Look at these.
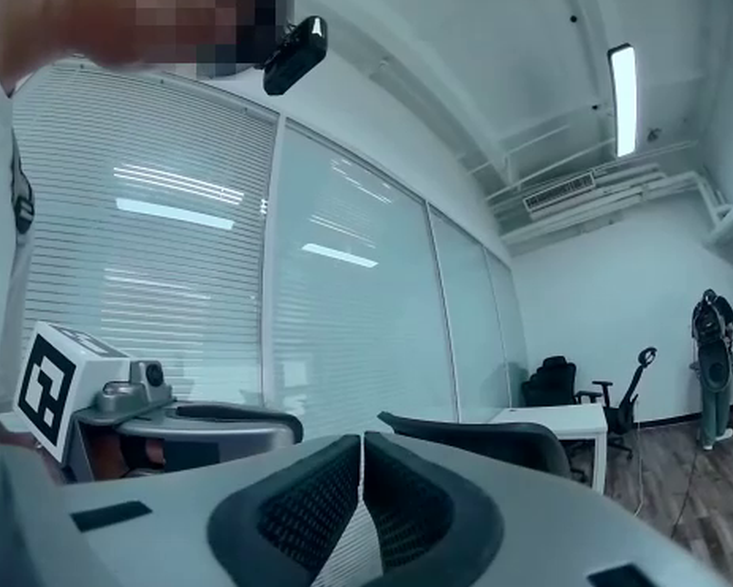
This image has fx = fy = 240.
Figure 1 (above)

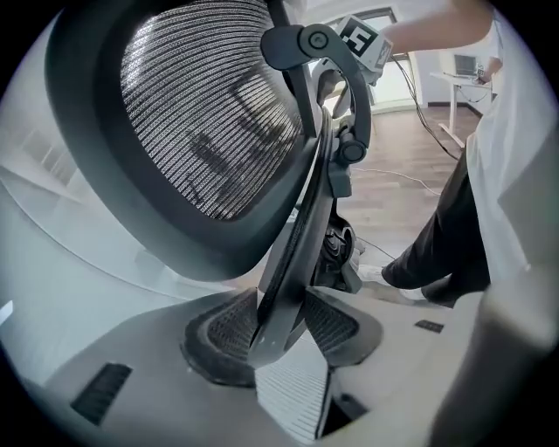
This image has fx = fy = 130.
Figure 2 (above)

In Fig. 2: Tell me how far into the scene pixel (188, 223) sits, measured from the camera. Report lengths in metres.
0.08 m

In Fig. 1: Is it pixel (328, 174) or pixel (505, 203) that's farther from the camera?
Pixel (505, 203)

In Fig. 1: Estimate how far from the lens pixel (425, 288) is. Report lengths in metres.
1.39 m

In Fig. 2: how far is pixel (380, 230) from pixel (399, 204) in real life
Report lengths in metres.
0.31 m

